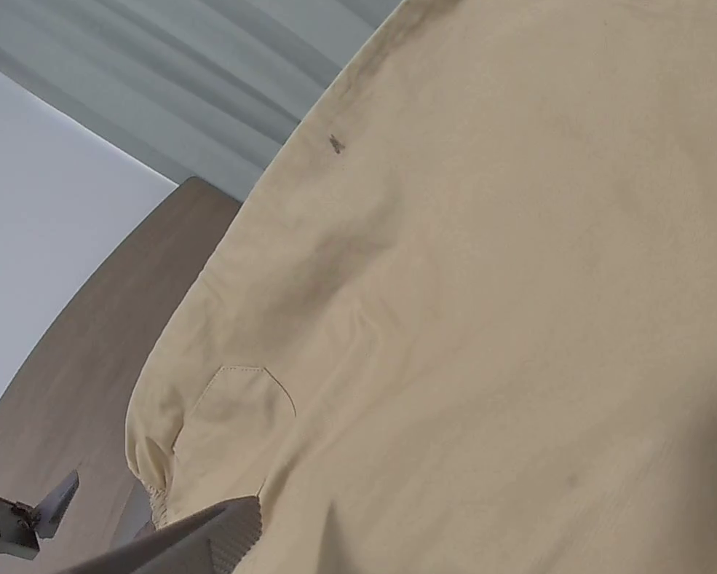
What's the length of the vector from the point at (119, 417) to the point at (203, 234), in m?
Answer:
0.638 meters
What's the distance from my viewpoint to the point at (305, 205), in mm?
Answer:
191 millimeters
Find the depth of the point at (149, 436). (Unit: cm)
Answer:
26.2 centimeters
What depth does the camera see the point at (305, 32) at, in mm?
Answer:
943 millimeters
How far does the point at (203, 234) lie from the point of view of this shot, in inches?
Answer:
49.4 inches
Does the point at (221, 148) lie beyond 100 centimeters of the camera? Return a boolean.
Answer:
true
